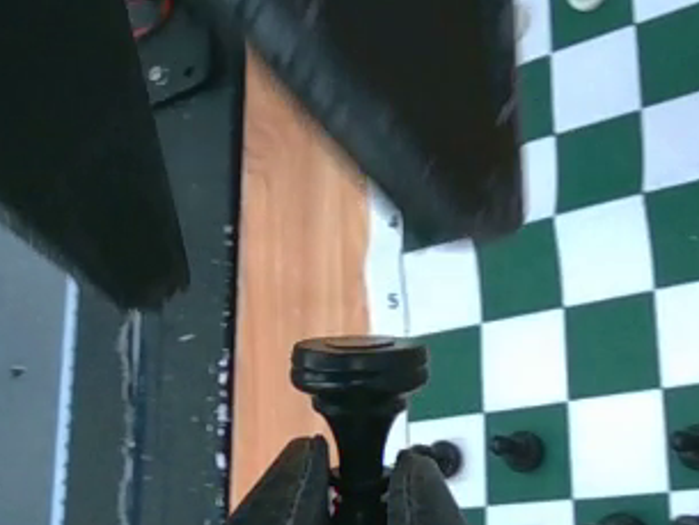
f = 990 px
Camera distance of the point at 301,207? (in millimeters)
486 mm
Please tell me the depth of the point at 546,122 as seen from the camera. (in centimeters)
40.8 cm
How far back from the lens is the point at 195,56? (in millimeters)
555 mm
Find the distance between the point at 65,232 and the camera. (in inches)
5.7 in
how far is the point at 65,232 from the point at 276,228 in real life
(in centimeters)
34.9 cm
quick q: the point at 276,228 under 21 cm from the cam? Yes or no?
No
